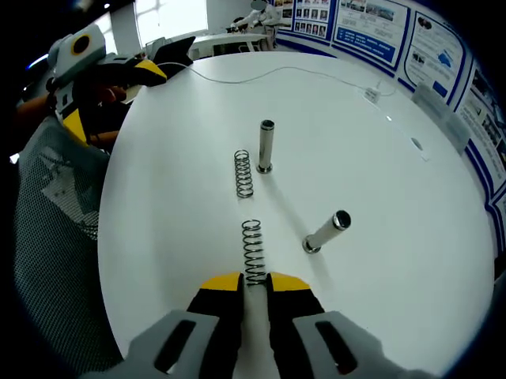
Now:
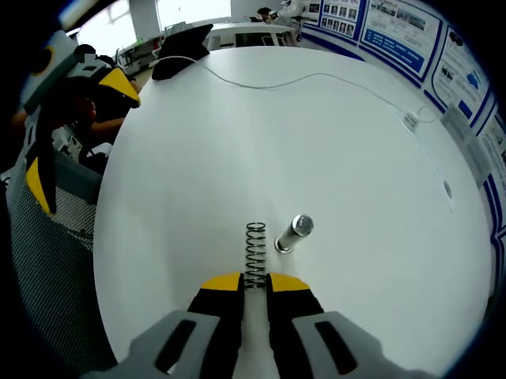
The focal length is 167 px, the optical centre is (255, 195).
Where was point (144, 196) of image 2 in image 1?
[151, 157]
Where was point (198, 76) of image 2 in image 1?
[187, 80]
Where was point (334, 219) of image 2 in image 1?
[303, 152]
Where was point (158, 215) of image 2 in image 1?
[164, 166]
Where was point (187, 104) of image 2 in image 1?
[181, 98]
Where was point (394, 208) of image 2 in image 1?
[357, 147]
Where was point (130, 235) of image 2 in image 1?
[138, 185]
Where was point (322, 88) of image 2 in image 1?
[289, 78]
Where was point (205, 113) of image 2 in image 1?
[196, 102]
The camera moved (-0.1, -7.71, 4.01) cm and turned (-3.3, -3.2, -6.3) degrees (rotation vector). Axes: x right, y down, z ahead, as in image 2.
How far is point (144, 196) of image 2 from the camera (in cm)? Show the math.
Same point in image 1: (151, 157)
Lens distortion: too large to triangulate
Depth ~ 15.2 cm
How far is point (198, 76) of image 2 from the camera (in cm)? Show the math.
Same point in image 1: (187, 80)
Lens distortion: too large to triangulate
Depth ~ 29.0 cm
